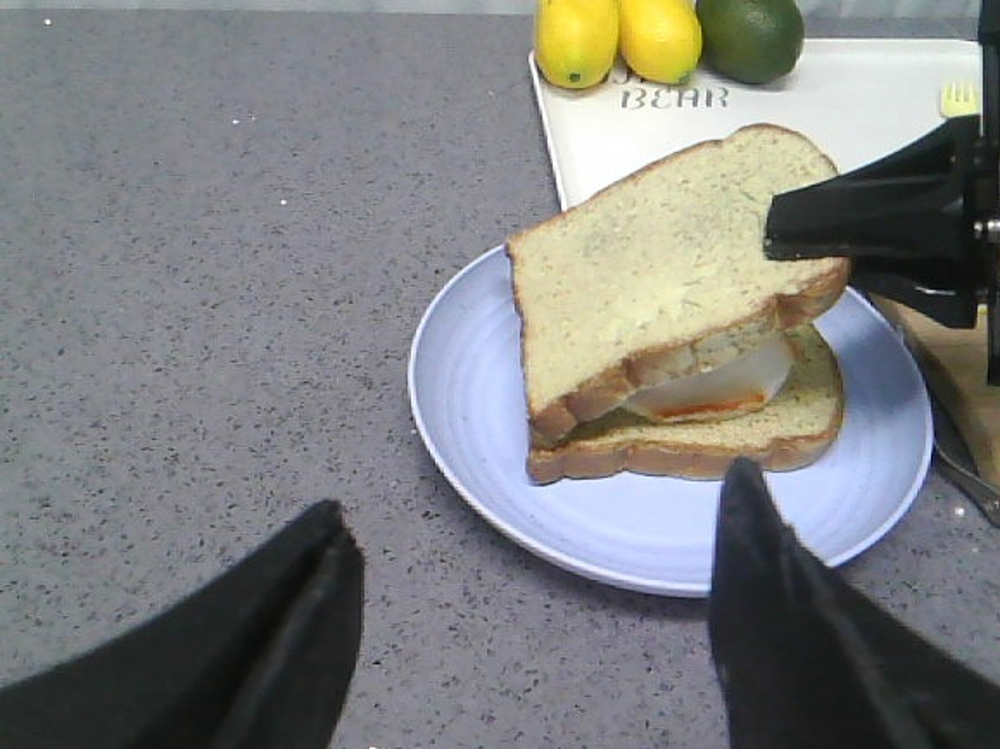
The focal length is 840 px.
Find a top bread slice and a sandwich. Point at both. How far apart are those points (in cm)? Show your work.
Top bread slice: pixel (646, 285), depth ≈ 33.8 cm
Sandwich: pixel (677, 358), depth ≈ 32.2 cm
Offset across the image ≈ 3.1 cm
Depth offset = 33.8 − 32.2 = 1.6 cm
Straight-line distance = √(offset across the image² + depth offset²) = √(3.1² + 1.6²) = 3.5 cm
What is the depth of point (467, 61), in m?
0.64
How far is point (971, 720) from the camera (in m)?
0.07
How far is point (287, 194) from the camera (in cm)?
50.5
